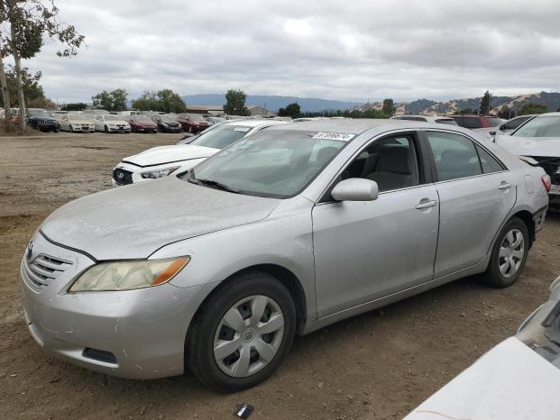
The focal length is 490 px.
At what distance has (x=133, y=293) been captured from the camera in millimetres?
2426

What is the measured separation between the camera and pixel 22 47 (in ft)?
89.3

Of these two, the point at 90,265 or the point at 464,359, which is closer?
the point at 90,265

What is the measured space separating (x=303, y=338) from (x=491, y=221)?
1.93 metres

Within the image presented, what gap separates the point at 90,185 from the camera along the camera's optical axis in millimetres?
10418

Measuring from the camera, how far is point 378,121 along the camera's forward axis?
4.00m

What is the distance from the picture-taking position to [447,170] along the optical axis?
396 centimetres

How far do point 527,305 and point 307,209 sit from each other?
94.6 inches

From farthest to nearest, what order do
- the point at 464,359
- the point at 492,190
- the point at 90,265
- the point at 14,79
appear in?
the point at 14,79 → the point at 492,190 → the point at 464,359 → the point at 90,265

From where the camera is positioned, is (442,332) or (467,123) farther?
(467,123)

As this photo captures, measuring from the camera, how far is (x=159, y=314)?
2443mm

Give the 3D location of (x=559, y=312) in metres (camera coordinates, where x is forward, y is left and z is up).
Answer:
(1.83, -1.05, -0.39)

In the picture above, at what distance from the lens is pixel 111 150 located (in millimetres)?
20223

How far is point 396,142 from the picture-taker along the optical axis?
383 cm

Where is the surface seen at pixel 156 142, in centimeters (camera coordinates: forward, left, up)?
(2625, 667, 363)

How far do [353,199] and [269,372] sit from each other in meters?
1.18

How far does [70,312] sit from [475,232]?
3.12 m

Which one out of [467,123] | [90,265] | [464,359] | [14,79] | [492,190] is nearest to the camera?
[90,265]

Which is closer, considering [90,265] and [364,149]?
[90,265]

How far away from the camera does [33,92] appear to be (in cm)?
3339

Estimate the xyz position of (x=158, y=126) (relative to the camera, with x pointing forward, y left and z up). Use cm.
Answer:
(4037, 1010, 692)

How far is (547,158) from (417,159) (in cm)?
475

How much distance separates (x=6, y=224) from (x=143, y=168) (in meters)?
1.96
